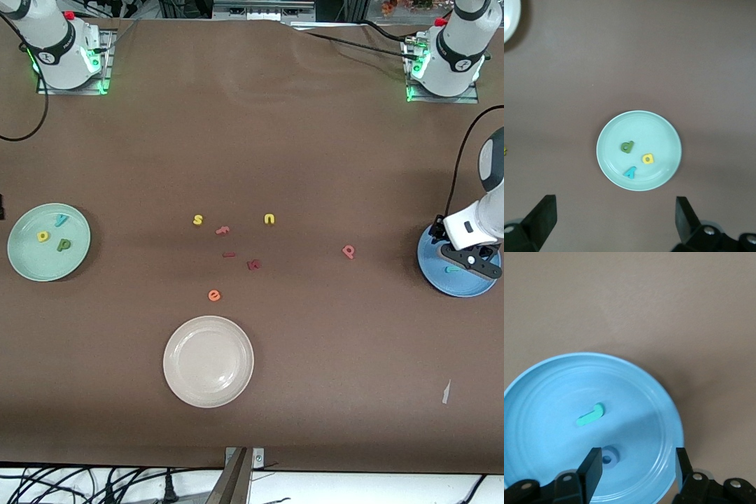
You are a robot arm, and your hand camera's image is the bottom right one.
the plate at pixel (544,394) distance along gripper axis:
55 mm
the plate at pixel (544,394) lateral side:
left
